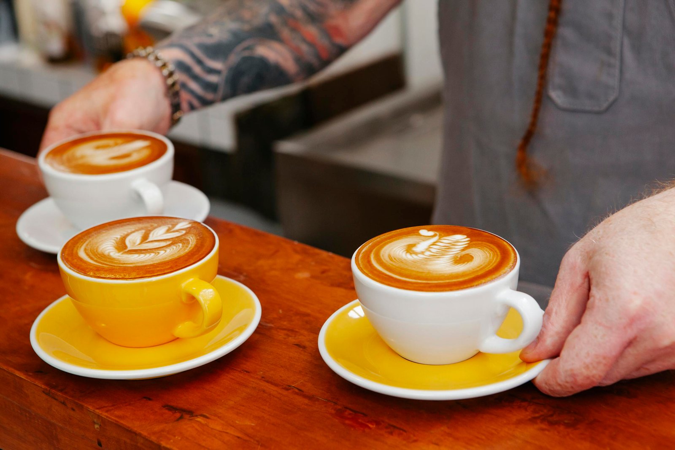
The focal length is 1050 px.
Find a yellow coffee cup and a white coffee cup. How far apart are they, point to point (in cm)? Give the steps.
Yellow coffee cup: at (149, 302), depth ≈ 61.5 cm
White coffee cup: at (447, 317), depth ≈ 58.2 cm
Gap in the image plane ≈ 17.2 cm
Depth gap = 61.5 - 58.2 = 3.3 cm
Straight-line distance = sqrt(gap in the image plane^2 + depth gap^2) = sqrt(17.2^2 + 3.3^2) = 17.5 cm
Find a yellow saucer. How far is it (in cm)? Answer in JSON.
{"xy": [416, 377], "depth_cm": 60.3}
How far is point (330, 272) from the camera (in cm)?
76.3
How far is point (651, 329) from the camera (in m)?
0.59
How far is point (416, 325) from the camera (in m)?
0.59
